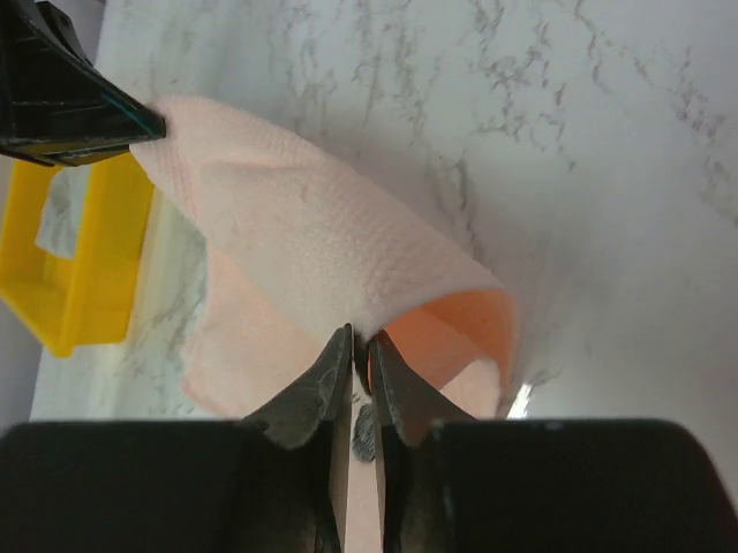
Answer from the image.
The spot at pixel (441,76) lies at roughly 243 millimeters from the camera.
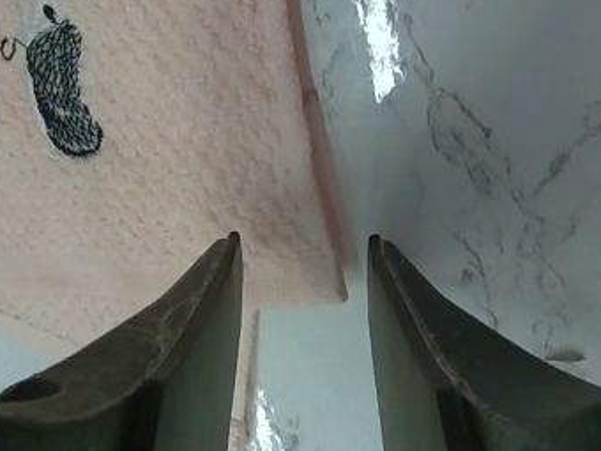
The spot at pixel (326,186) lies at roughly 152 millimeters from the camera.
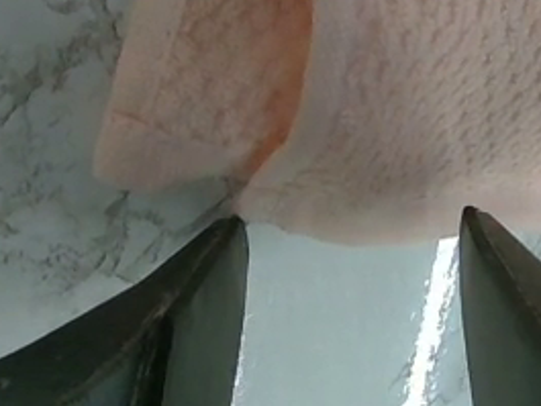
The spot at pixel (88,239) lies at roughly 146 millimeters from the camera.
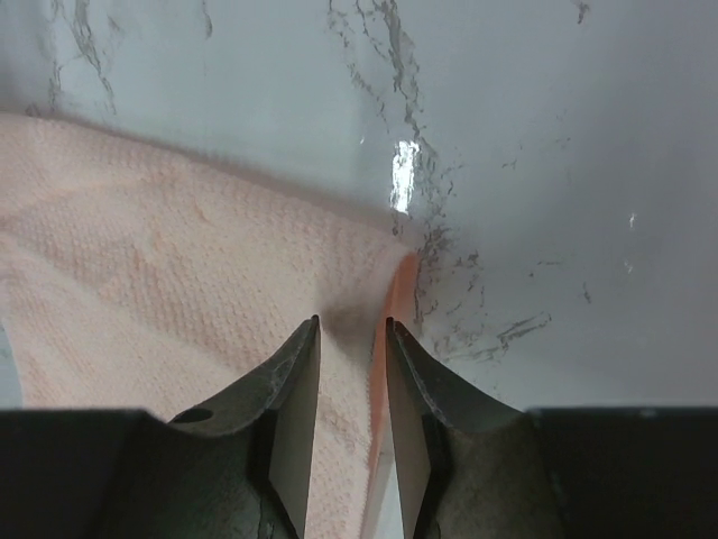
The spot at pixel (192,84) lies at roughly 174 millimeters from the camera.
